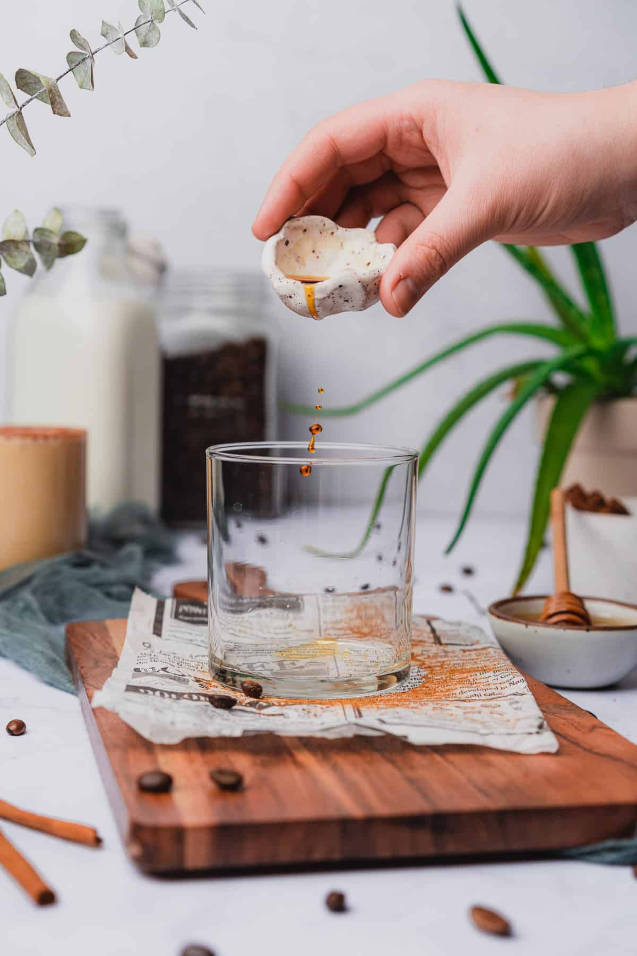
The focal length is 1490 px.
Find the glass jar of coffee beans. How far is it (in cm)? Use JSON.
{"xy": [212, 382], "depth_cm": 97.2}
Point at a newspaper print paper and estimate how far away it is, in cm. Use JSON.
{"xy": [410, 709], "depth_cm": 56.5}
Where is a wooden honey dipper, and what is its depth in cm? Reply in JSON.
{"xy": [562, 594], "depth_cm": 65.9}
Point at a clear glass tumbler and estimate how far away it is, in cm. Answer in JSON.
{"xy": [311, 566], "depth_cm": 59.4}
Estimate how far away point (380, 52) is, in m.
1.028
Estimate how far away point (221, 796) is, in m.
0.513
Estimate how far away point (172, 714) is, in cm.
54.8
